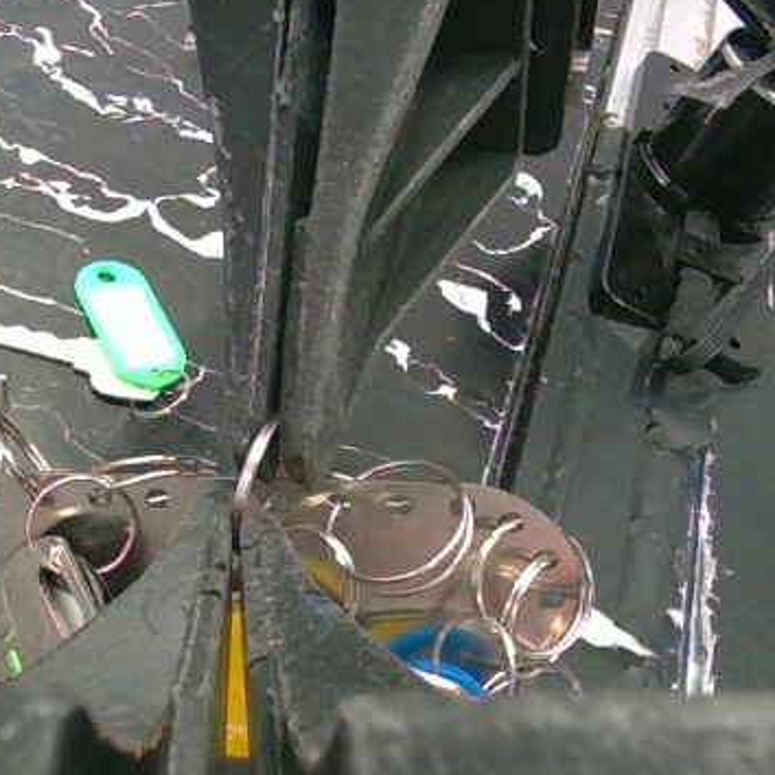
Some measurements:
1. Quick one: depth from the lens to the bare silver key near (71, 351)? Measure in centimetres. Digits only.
27.0
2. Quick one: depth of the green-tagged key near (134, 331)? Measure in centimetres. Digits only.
27.6
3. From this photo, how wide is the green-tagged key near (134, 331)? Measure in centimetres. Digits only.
2.2
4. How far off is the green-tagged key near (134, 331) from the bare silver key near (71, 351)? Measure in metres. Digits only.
0.019
